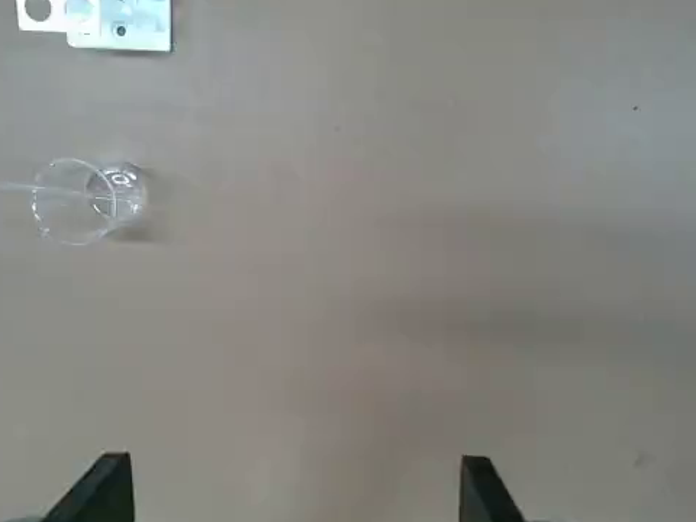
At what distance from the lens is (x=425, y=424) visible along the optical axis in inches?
25.36

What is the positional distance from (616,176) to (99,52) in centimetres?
54.2

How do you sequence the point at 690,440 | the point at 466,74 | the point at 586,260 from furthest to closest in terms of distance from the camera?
the point at 690,440 → the point at 586,260 → the point at 466,74

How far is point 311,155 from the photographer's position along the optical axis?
58.4 cm

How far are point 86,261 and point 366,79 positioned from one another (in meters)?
0.357

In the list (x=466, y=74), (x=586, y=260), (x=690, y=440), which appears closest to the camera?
(x=466, y=74)

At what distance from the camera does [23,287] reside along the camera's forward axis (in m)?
0.611

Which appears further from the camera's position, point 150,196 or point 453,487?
point 453,487

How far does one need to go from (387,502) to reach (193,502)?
0.773ft

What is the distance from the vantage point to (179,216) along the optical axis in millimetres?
596

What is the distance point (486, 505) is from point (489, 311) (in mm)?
519

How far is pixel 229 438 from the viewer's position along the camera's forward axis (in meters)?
0.648

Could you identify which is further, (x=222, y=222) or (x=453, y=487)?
(x=453, y=487)

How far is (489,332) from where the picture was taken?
623 millimetres

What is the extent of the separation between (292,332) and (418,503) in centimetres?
26.1

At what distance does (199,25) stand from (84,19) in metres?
0.122

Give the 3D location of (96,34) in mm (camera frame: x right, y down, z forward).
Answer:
(-249, -224, 553)

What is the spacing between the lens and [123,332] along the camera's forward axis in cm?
62.2

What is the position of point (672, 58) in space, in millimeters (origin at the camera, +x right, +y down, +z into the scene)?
(318, -198, 566)

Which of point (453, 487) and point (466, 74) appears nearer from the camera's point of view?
point (466, 74)

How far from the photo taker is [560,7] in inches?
21.89

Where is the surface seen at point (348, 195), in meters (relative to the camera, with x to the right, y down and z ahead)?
(0.000, -0.069, 0.592)

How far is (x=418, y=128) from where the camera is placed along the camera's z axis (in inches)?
22.78
